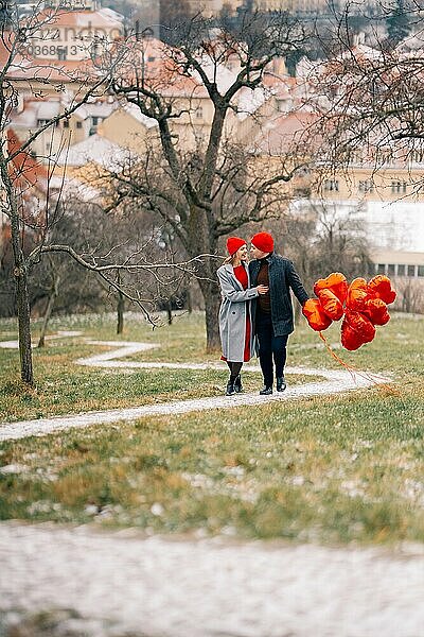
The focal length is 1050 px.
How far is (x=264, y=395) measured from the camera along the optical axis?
1498 cm

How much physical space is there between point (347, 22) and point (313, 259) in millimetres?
28097

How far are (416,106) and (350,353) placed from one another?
12.1m

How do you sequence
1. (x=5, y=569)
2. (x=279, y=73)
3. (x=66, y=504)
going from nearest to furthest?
1. (x=5, y=569)
2. (x=66, y=504)
3. (x=279, y=73)

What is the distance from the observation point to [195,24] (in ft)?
85.4

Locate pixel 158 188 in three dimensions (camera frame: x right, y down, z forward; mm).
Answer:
(-1454, -3527, 28547)

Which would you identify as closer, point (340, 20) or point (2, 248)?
point (340, 20)

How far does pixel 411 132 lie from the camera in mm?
15781

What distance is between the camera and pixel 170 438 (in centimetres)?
1001

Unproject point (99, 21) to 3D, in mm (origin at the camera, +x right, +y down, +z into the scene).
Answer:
(-3073, -8064, 28609)

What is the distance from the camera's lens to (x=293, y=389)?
16594 millimetres

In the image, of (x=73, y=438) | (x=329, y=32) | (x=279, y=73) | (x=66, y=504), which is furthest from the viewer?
(x=279, y=73)

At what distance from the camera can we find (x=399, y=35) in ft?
56.9

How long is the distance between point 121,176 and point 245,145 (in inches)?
139

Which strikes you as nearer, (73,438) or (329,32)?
(73,438)

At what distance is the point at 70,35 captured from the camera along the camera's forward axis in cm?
2539

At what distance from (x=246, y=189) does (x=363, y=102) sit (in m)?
11.8

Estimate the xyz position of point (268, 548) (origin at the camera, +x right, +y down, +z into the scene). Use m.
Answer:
(0.35, 1.41, 6.44)

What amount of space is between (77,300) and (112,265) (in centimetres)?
3076

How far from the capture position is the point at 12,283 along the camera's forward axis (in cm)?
3769

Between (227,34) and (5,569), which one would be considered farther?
(227,34)

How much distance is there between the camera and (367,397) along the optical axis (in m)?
14.3

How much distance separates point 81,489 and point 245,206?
28.0 metres
